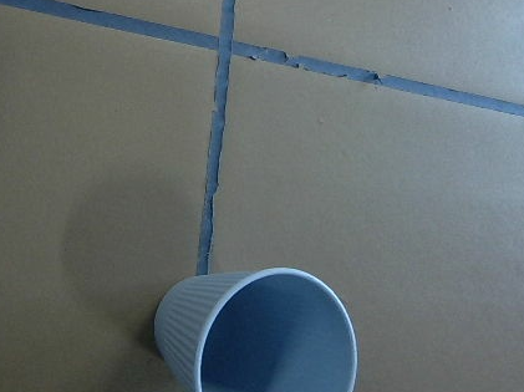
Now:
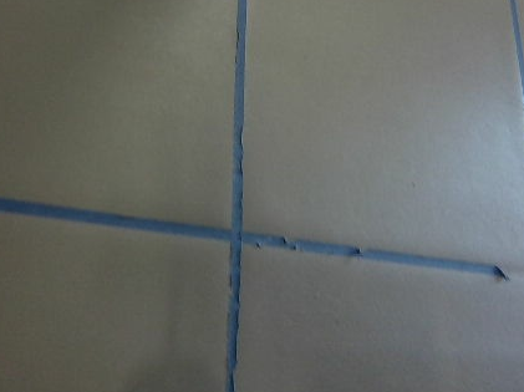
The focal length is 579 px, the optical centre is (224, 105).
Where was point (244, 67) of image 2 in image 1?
out of view
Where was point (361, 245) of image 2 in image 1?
[380, 71]
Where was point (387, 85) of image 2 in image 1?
out of view
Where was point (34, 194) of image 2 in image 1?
out of view
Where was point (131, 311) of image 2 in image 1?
[91, 117]
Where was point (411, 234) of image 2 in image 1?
[441, 64]
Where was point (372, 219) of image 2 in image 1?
[395, 43]
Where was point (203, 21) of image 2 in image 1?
out of view
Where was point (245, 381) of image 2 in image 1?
[229, 207]
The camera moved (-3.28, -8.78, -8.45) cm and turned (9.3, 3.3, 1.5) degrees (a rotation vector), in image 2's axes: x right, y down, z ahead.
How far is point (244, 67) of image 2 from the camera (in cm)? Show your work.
Match in image 1: out of view, so can't triangulate
Depth by eye ~ 55.6 cm
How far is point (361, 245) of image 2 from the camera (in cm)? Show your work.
Match in image 1: (380, 71)
Lens distortion: small
With the camera's turn undone = (380, 71) rotated by (-9.3, -3.3, -1.5) degrees = (345, 161)
Shift in y = 161 - 245 = -84 px
Pixels from centre = 161 - 105 = 56 px
Depth = (focal length * move down - pixels from centre * move ahead) / shift = (579 * (-8.78) - 56 * (-8.45)) / (-84) = (-5083.62 - (-473.2)) / (-84) = -4610.42 / (-84) = 54.9 cm
